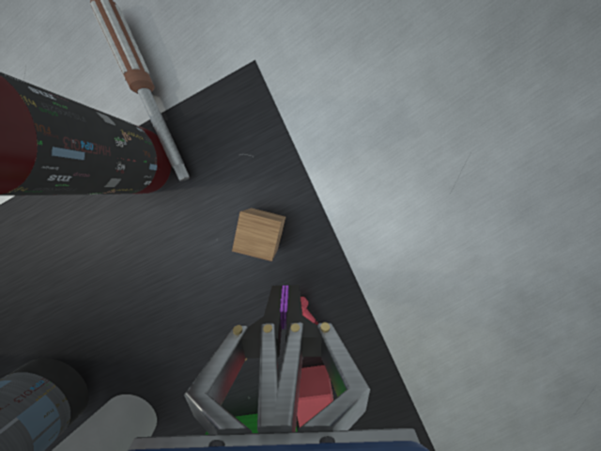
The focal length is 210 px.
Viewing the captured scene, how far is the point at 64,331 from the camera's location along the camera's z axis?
181mm

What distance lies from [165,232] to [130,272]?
0.155 ft

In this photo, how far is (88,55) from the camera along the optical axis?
0.145 meters

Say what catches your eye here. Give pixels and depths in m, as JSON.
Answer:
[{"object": "bottle", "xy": [72, 147], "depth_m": 0.090}, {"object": "screwdriver", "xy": [135, 72], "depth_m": 0.132}, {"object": "block", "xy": [258, 233], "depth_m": 0.134}]

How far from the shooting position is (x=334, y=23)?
0.450 feet

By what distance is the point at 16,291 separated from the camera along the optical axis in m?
0.176

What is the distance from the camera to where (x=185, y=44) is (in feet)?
0.465

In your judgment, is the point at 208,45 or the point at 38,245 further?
the point at 38,245

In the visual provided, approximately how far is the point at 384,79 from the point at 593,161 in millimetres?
159

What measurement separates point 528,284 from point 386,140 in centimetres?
15.9

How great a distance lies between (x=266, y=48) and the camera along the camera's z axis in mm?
141

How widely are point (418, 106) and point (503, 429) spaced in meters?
0.286

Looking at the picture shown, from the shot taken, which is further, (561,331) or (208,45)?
(561,331)

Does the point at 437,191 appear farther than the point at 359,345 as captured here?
No

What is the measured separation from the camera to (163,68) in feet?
0.475

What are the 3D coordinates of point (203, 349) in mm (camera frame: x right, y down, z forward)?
(-85, 108, 180)

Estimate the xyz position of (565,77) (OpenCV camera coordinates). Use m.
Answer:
(0.178, -0.099, 0.138)

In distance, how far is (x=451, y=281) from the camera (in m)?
0.164
